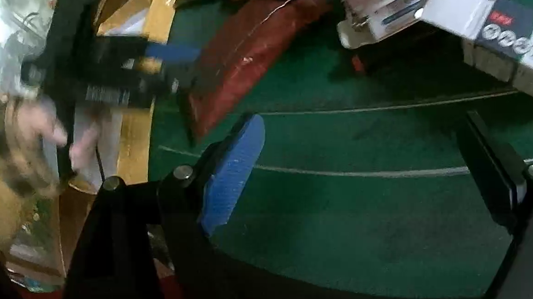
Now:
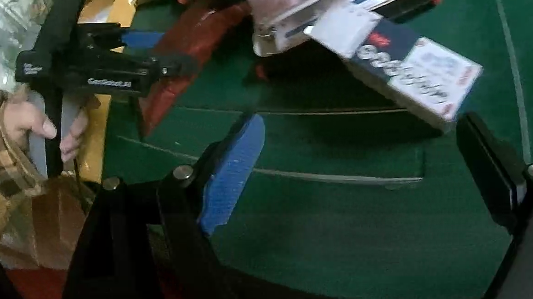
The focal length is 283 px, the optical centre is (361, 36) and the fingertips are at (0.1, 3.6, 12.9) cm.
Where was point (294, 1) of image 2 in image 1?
out of view
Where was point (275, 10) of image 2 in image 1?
out of view
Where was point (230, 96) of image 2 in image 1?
[312, 94]
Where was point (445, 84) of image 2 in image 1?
out of view
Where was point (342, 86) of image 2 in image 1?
[445, 73]
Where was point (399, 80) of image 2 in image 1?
[530, 57]
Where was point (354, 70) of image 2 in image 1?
[469, 53]
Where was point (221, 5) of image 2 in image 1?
out of view
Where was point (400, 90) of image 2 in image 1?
out of view
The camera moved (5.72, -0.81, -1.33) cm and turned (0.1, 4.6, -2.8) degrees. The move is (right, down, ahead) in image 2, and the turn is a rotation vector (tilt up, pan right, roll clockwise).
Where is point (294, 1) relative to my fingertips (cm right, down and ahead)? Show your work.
Match in image 1: out of view, so can't triangulate
Estimated depth ≈ 17.8 cm
Right of the camera = (x − centre x) × depth / focal length = (294 − 361) × 17.8 / 283 = -4.2 cm
Down from the camera = (y − centre y) × depth / focal length = (1 − 36) × 17.8 / 283 = -2.2 cm
From the fingertips = (right, down, depth) − fingertips = (-4.2, -2.2, 17.8) − (0.1, 3.6, 12.9) = (-4.3, -5.8, 4.9) cm
Between the fingers? no
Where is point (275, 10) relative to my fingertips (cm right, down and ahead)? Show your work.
Match in image 1: out of view, so can't triangulate
Estimated depth ≈ 18.2 cm
Right of the camera ≈ -5.7 cm
Down from the camera ≈ -1.7 cm
From the fingertips = (right, down, depth) − fingertips = (-5.7, -1.7, 18.2) − (0.1, 3.6, 12.9) = (-5.8, -5.3, 5.3) cm
Between the fingers? no
